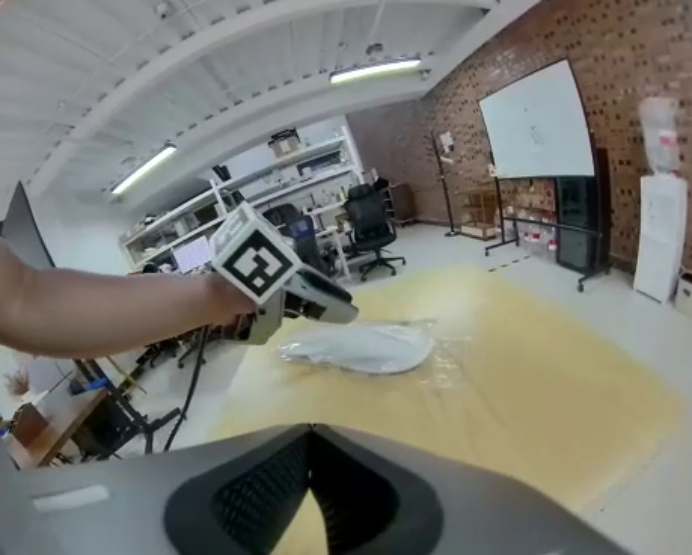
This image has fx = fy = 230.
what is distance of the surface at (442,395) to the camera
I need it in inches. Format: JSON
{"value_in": 10.1}

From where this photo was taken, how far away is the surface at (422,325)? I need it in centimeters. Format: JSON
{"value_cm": 41.5}

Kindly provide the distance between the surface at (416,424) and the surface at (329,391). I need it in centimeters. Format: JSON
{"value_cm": 14.1}

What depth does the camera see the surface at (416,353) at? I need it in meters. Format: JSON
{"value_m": 0.347}

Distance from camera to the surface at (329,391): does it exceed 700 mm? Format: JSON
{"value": false}

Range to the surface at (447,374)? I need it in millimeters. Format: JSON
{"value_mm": 288}

